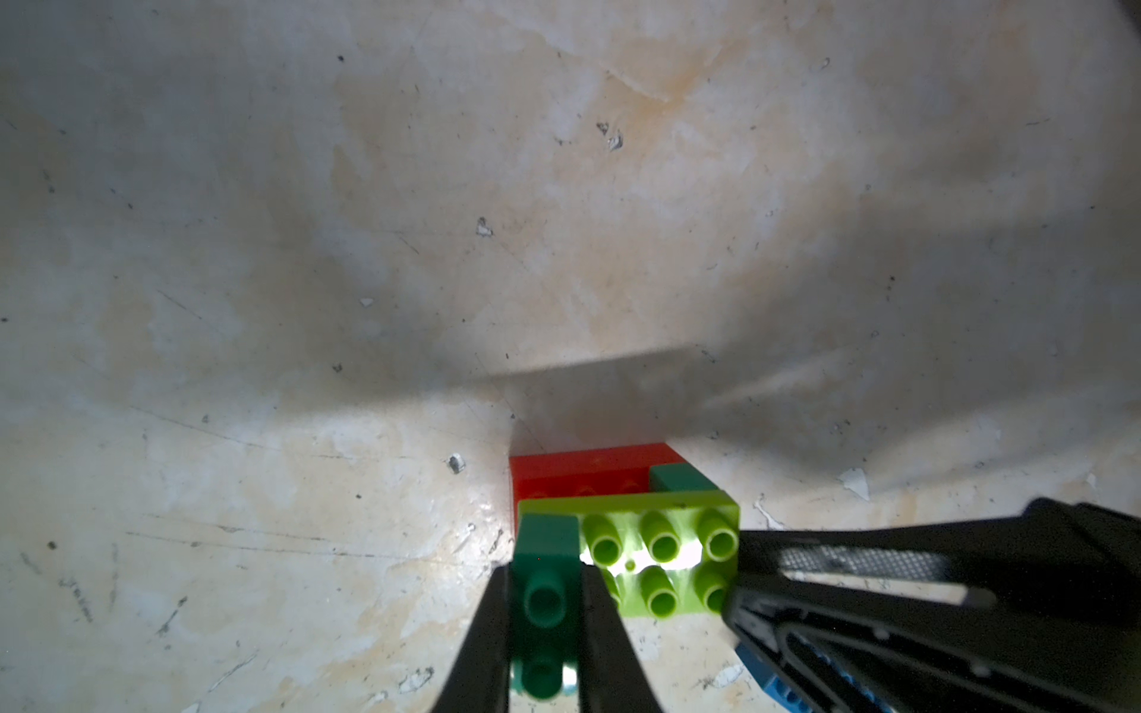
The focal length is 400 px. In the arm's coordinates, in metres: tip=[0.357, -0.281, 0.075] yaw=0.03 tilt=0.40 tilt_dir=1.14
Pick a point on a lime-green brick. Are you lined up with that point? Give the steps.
Lime-green brick: pixel (659, 538)
Spot straight below the gripper: (523, 480)
Error right in the picture ≈ 0.032 m
Error up in the picture ≈ 0.003 m
Picture right, in the arm's axes = (cos(yaw), sin(yaw)) = (cos(0.03), sin(0.03)) = (1.000, 0.030)
Picture up, in the arm's axes = (-sin(yaw), cos(yaw)) = (-0.030, 1.000)
Move = error right · picture right + error up · picture up = 0.032 · (1.000, 0.030) + 0.003 · (-0.030, 1.000) = (0.032, 0.004) m
Goal = tip + move = (0.357, -0.281) + (0.032, 0.004) = (0.389, -0.277) m
Distance to move = √(0.032² + 0.004²) = 0.032 m
Lined up (within 0.02 m)? 0.032 ≥ 0.02, so no
